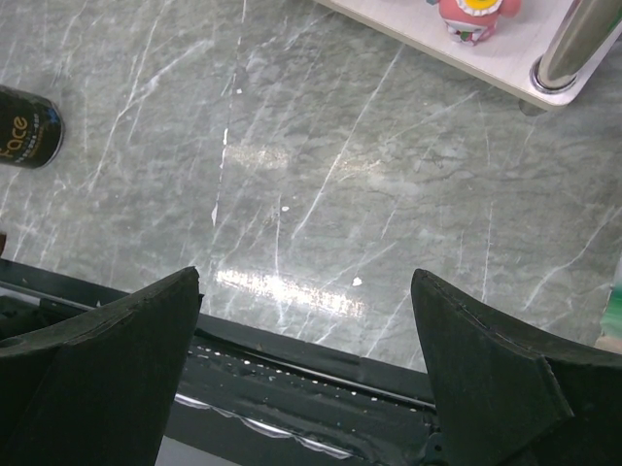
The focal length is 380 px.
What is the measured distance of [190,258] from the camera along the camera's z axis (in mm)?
446

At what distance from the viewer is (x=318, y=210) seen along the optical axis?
39.4 cm

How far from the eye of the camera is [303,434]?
1.301ft

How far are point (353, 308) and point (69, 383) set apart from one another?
323mm

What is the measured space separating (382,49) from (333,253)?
8.16 inches

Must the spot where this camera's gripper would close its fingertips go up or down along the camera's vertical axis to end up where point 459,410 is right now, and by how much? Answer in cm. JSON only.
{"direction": "down", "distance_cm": 2.8}

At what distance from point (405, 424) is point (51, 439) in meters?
0.354

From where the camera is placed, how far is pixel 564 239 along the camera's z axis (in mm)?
321

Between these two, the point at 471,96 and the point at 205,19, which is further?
the point at 205,19

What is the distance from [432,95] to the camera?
14.02 inches

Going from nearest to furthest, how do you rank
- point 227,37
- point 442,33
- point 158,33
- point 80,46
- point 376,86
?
1. point 442,33
2. point 376,86
3. point 227,37
4. point 158,33
5. point 80,46

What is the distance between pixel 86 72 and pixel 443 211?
48.6cm

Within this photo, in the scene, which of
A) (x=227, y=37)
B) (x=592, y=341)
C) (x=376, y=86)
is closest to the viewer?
(x=592, y=341)

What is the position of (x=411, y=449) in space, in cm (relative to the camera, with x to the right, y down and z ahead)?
(8.9, 20.9, 36.1)

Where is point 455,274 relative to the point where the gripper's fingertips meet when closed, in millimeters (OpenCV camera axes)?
(131, 21, 201)

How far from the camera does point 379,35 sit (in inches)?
14.64

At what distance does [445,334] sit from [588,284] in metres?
0.281

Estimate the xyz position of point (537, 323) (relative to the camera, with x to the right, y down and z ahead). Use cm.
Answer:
(19.0, 8.1, 32.8)

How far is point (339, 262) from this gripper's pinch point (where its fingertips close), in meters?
0.239

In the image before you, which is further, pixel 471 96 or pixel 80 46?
pixel 80 46

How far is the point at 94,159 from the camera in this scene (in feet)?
1.623

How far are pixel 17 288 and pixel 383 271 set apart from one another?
0.530 meters

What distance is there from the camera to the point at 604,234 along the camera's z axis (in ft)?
1.023

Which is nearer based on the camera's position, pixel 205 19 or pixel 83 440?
pixel 83 440

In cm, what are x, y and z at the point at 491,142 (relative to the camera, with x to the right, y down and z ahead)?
(15.5, -7.9, 34.0)

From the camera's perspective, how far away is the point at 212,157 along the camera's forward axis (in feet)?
1.429

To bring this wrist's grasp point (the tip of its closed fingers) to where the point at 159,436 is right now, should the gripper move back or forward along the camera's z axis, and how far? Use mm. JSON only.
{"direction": "back", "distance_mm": 36}
